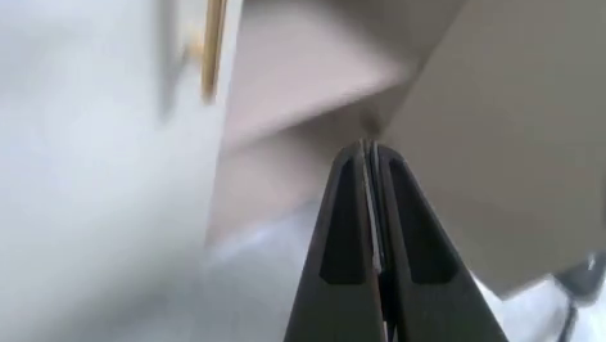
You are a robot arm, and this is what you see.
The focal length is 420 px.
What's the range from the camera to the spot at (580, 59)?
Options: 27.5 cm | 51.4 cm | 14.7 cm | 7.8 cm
51.4 cm
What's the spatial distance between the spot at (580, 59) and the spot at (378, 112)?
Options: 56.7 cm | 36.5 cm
36.5 cm
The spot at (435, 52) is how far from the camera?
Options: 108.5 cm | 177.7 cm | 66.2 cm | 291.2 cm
66.2 cm
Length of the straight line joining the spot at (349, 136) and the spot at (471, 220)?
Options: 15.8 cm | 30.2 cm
30.2 cm
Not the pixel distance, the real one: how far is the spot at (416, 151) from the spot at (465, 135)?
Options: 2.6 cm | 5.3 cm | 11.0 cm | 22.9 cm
11.0 cm
